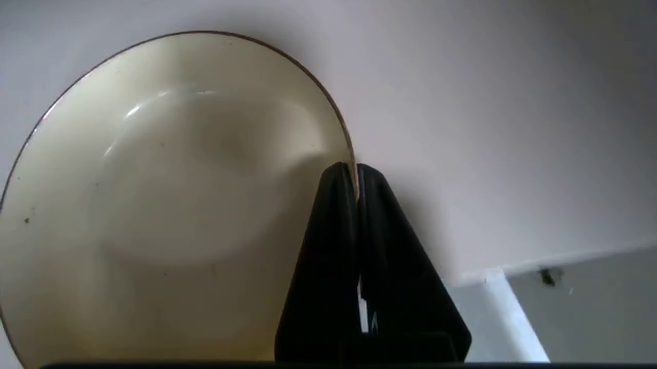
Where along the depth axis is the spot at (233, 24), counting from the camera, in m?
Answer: approx. 0.188 m
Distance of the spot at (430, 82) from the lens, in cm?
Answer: approx. 16.7 cm
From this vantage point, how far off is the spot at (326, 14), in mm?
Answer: approx. 181 mm
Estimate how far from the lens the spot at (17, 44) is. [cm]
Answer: approx. 20.9 cm
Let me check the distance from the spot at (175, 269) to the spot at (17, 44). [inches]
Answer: approx. 7.1 in
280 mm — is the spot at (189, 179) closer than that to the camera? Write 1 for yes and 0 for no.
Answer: 1
